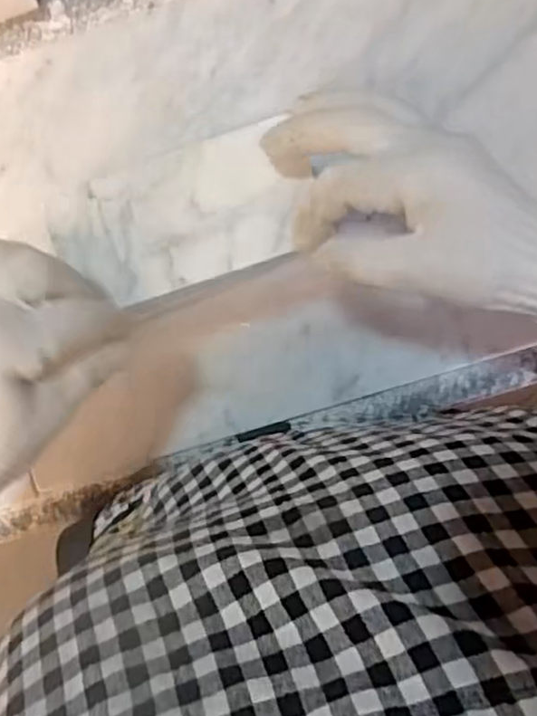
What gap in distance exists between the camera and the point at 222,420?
496 millimetres

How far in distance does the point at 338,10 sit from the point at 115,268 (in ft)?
0.849

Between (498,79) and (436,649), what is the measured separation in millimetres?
421

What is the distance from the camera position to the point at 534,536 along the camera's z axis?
0.689 ft

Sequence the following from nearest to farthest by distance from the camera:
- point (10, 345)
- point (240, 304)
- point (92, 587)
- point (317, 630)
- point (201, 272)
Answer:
point (317, 630)
point (92, 587)
point (10, 345)
point (201, 272)
point (240, 304)

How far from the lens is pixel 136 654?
0.206 meters

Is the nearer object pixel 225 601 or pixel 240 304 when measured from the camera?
pixel 225 601

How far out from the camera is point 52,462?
0.486 meters

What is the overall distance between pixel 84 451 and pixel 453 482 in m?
0.318

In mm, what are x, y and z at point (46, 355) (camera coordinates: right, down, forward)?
(-101, -1, 316)

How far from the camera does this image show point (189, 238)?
0.393m

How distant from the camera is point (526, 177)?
495 mm

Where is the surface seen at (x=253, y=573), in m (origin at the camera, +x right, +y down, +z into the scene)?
(-0.005, 0.063, 0.212)

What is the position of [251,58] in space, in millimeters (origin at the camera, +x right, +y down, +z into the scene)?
(-13, -211, 492)

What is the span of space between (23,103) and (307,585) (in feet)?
1.392

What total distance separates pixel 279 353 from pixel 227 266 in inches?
4.48

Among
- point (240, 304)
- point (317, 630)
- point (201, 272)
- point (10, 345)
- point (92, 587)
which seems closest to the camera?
point (317, 630)

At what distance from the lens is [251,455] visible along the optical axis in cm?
30.4

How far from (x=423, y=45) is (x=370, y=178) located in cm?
22.2

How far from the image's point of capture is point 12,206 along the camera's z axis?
494 mm

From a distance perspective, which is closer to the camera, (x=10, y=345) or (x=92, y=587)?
(x=92, y=587)

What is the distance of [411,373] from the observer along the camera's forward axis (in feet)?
1.622

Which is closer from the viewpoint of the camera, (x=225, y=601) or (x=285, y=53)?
(x=225, y=601)
